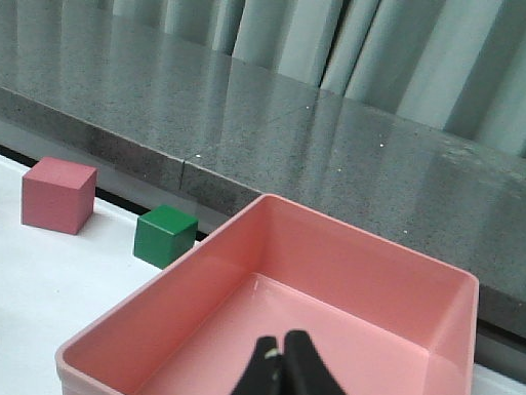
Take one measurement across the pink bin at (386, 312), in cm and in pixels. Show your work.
True span ≈ 30.6 cm
Edge pixels: (64, 344), (473, 341)
Span in pixels = √((473 − 64)² + (344 − 341)²) = 409 px
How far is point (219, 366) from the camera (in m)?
0.445
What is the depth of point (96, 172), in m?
0.598
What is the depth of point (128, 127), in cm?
63.5
